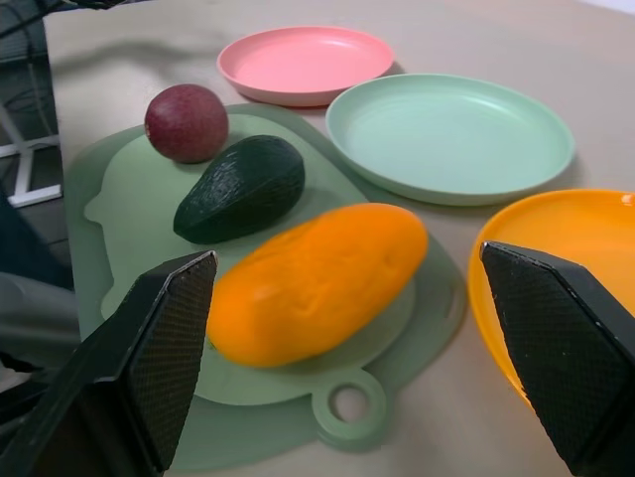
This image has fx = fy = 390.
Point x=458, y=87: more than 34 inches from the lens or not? no
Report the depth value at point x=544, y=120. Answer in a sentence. The camera's distance to point x=544, y=120 comes out to 12.5 inches.
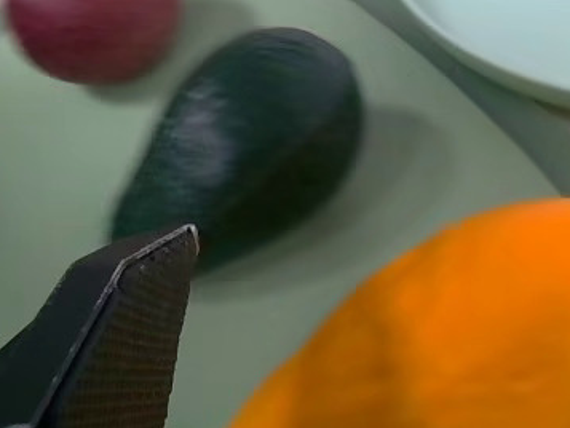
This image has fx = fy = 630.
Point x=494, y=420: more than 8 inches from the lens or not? no
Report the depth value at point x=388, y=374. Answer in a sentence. The camera's distance to point x=388, y=374 comes out to 4.6 inches.
